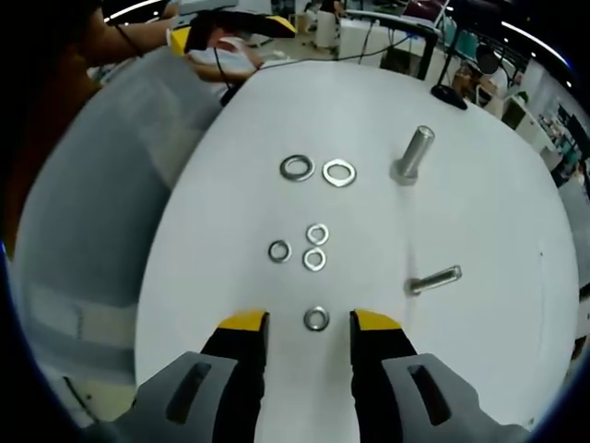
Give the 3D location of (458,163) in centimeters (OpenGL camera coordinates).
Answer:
(22.5, 8.9, -20.2)

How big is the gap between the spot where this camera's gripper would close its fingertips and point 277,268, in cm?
4.6

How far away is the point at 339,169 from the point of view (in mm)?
193

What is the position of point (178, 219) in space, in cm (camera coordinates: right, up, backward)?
(-12.8, 0.7, -17.6)

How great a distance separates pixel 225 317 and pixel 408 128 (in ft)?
1.049

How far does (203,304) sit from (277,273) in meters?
0.070

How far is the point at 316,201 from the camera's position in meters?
0.178

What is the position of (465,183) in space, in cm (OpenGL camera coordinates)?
(21.7, 5.6, -18.7)

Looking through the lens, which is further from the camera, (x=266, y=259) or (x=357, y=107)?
(x=357, y=107)

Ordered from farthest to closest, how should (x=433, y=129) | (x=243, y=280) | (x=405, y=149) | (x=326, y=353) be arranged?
1. (x=433, y=129)
2. (x=405, y=149)
3. (x=243, y=280)
4. (x=326, y=353)

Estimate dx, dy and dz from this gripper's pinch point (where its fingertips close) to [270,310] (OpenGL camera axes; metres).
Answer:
(-0.027, -0.003, -0.013)

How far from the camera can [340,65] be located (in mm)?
343

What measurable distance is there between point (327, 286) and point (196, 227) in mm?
132

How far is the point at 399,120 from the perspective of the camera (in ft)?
0.781

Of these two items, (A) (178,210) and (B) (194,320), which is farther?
(A) (178,210)

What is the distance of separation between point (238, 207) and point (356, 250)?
0.114 m

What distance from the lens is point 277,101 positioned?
0.263 metres

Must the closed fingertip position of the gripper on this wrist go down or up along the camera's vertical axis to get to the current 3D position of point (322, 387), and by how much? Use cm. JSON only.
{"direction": "down", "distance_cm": 6.0}

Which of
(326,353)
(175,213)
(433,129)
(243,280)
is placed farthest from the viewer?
(433,129)

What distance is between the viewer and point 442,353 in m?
0.111

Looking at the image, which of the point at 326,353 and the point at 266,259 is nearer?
the point at 326,353

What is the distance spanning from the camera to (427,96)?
292 mm

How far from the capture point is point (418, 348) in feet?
0.383

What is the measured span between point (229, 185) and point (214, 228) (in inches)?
1.96

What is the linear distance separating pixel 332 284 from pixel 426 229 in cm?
10.7

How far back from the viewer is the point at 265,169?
197 millimetres

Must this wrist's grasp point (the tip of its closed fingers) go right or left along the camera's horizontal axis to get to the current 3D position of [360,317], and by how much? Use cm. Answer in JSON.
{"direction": "right", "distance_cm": 2.8}
